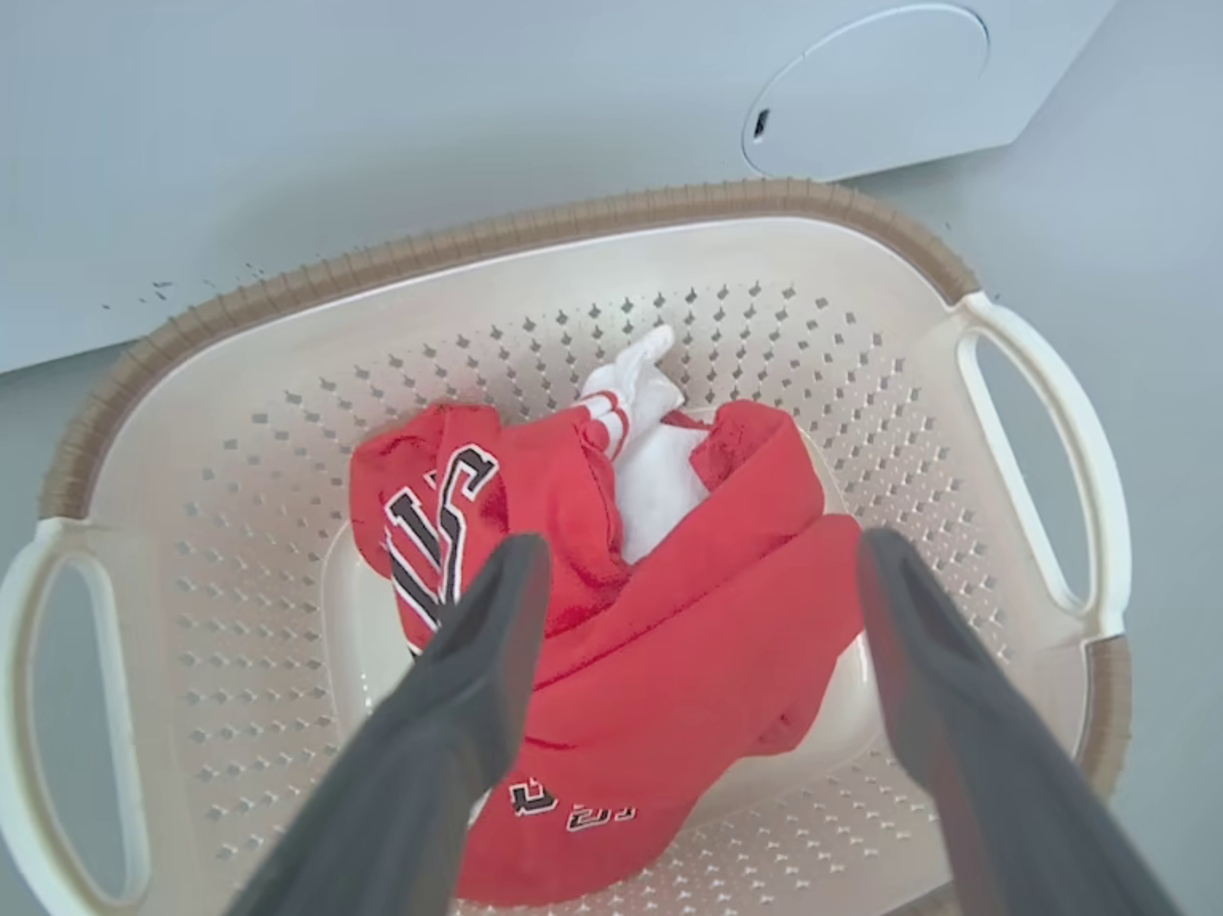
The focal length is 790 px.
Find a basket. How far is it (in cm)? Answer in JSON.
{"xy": [230, 592], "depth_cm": 29.8}
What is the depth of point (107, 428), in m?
0.238
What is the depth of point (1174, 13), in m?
0.500
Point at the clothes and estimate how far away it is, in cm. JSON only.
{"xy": [676, 655], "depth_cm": 28.9}
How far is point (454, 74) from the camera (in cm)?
27.1
